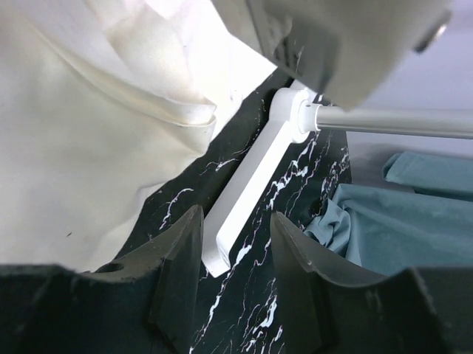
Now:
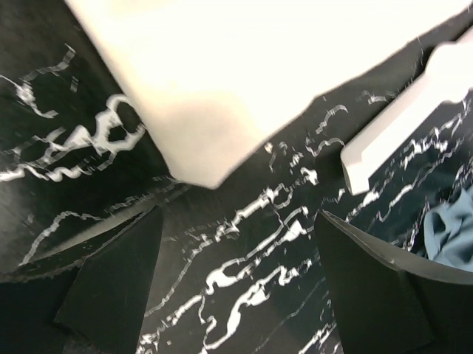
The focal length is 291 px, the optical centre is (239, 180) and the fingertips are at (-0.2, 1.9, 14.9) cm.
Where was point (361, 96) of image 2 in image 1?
[205, 169]
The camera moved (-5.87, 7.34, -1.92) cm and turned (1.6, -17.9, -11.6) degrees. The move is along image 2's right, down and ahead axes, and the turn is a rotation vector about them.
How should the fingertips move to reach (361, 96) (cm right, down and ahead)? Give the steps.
Same point in image 1: (205, 169)
Lens distortion: small
With the camera's turn undone = (205, 169) rotated by (-1.6, 17.9, 11.6) degrees = (298, 180)
Shift in y = 180 - 96 = 84 px
Pixels from centre = 180 - 180 = 0 px
Depth = (focal length * move down - pixels from centre * move ahead) / shift = (291 * 7.34 - 0 * (-1.92)) / 84 = (2135.94 - 0) / 84 = 2135.94 / 84 = 25.4 cm
Right of the camera = (x - centre x) * depth / focal length = (361 - 239) * 25.4 / 291 = 10.6 cm
Down from the camera = (y - centre y) * depth / focal length = (96 - 180) * 25.4 / 291 = -7.3 cm
From the fingertips = (right, down, depth) - fingertips = (10.6, -7.3, 25.4) - (-0.2, 1.9, 14.9) = (10.8, -9.2, 10.5) cm
Between the fingers? no
